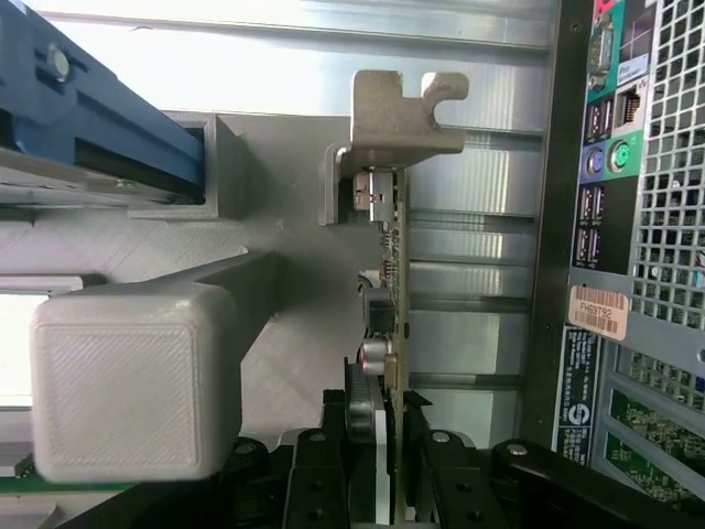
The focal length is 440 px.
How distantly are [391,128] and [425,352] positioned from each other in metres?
0.14

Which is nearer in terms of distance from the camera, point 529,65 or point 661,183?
point 661,183

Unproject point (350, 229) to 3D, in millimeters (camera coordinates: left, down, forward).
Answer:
(0, -19, 203)

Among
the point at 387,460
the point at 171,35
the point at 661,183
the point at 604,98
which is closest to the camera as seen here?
the point at 387,460

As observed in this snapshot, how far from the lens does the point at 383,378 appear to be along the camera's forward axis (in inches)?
5.29

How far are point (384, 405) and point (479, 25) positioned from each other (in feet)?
0.58

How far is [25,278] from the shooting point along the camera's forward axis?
0.19 meters

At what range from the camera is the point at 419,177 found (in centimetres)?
20.7

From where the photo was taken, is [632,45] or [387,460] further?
[632,45]

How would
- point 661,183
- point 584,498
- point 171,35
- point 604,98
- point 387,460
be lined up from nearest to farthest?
point 584,498 < point 387,460 < point 661,183 < point 604,98 < point 171,35

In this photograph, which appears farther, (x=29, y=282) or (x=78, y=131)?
(x=29, y=282)

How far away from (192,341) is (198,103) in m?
0.17

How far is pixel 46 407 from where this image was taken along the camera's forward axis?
0.06m

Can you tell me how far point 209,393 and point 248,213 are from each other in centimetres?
14.5

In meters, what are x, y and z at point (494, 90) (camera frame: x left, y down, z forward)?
(-0.067, -0.084, 0.204)

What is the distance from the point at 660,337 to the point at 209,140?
170 millimetres

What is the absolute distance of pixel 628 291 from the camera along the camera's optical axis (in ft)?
0.52

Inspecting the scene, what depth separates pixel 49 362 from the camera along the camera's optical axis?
2.42 inches

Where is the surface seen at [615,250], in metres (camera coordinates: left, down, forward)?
(-0.102, -0.007, 0.167)

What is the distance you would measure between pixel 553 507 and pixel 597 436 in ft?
0.46

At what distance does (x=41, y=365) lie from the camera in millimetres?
62

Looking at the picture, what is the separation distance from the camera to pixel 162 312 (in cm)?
6.3

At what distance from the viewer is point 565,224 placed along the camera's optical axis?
0.20 m
